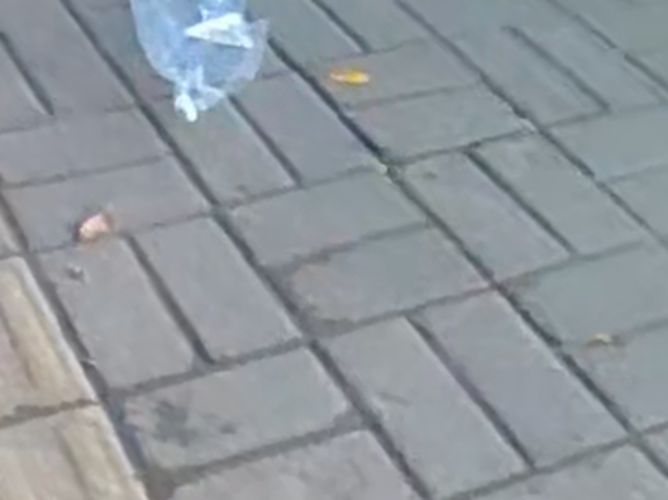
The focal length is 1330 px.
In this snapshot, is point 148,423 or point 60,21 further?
point 60,21

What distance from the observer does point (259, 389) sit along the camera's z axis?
115.3 centimetres

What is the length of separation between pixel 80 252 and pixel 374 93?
442 millimetres

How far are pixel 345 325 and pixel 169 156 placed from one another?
29.4 cm

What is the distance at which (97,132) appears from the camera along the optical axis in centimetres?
141.2

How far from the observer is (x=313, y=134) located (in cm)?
145.8

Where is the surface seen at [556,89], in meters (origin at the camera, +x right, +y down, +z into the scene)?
(0.258, -0.188, 1.585)

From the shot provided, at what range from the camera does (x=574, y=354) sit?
1254 millimetres

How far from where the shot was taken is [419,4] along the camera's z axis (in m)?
1.697

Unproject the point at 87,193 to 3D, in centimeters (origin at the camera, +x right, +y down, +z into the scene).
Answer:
(-24.9, -5.6, 132.9)

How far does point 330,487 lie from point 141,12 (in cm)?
70.5

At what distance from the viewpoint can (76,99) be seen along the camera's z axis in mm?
1457

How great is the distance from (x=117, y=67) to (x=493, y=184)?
0.444m

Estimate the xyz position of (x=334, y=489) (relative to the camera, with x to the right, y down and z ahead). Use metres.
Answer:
(-0.002, 0.189, 1.084)

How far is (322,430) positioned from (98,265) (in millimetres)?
272

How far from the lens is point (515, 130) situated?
4.916ft

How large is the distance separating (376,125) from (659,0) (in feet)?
1.727

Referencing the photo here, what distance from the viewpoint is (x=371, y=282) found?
4.270 feet

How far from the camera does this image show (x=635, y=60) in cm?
167.9
